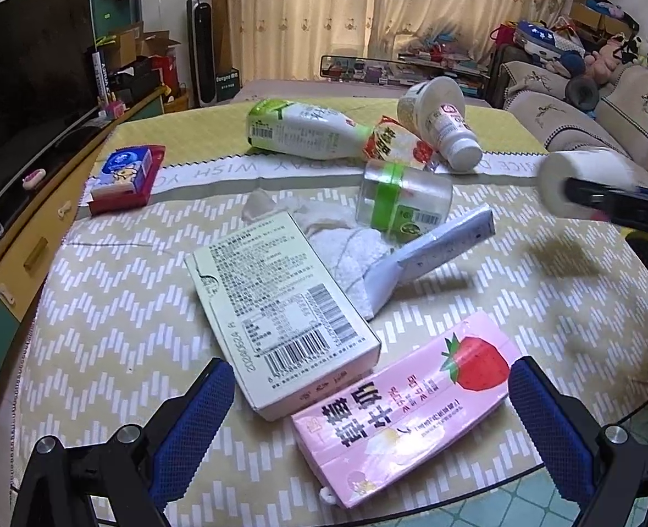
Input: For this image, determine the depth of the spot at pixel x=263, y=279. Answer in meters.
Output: 0.194 m
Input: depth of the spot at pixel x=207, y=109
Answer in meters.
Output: 0.405 m
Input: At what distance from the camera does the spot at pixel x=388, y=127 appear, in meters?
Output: 0.323 m
